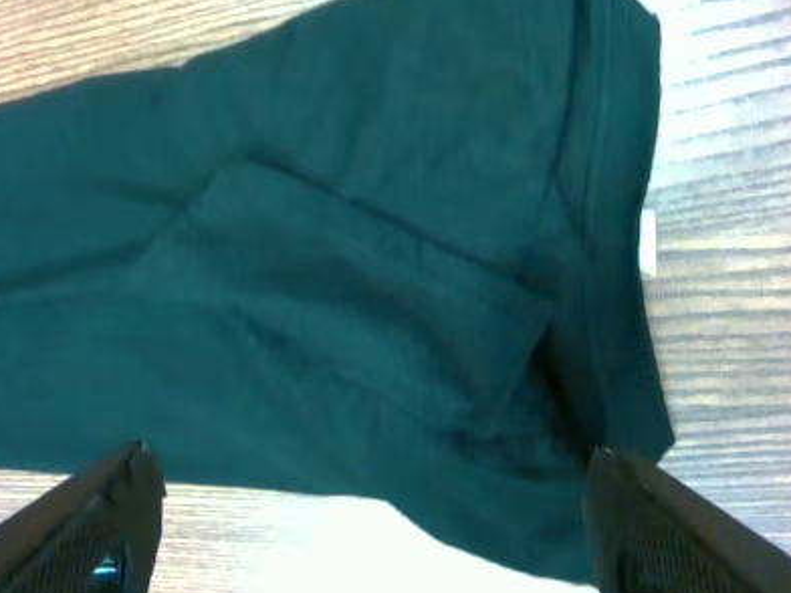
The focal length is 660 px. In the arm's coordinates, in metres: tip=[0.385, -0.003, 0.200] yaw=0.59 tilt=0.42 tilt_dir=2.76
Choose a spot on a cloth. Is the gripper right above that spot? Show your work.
Cloth: at (263, 259)
Spot straight below the gripper: (486, 280)
Gap right in the image ≈ -0.102 m
Gap up in the image ≈ 0.008 m
Image right, in the arm's axes = (cos(yaw), sin(yaw)) = (cos(0.59), sin(0.59)) = (0.831, 0.556)
Image up, in the arm's axes = (-sin(yaw), cos(yaw)) = (-0.556, 0.831)
Move = gap right × image right + gap up × image up = -0.102 × (0.831, 0.556) + 0.008 × (-0.556, 0.831) = (-0.089, -0.050) m
Target = tip + move = (0.385, -0.003) + (-0.089, -0.050) = (0.296, -0.053) m
Length of the move = √((-0.089)² + (-0.050)²) = 0.102 m
Lined up (within 0.02 m)? 0.102 ≥ 0.02, so no
